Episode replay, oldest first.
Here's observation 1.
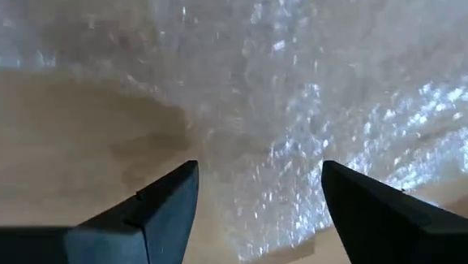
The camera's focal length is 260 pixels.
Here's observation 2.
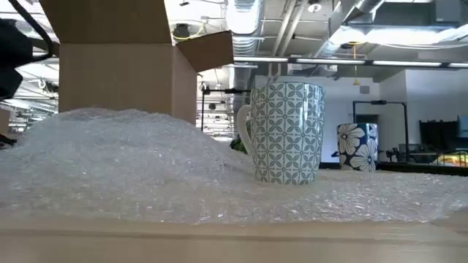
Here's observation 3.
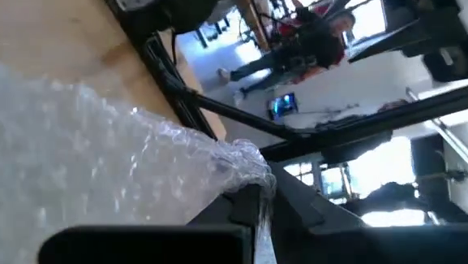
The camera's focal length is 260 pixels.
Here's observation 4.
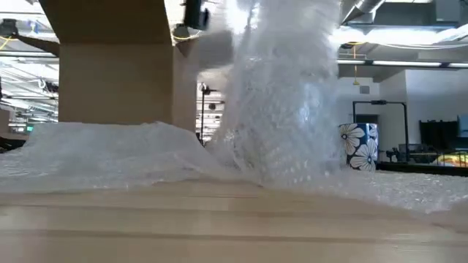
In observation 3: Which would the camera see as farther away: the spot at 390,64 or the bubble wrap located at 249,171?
spot at 390,64
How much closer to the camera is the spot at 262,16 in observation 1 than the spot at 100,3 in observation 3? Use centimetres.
35.8
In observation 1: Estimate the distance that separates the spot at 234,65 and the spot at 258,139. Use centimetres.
3.9
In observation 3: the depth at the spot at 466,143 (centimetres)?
360.4
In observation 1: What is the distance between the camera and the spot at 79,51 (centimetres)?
8.4
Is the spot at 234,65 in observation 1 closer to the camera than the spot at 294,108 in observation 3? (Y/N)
Y.
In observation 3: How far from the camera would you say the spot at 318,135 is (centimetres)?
54.1
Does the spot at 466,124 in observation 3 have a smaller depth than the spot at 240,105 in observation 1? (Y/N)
N.
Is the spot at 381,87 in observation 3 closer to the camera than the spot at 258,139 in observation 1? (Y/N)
N.
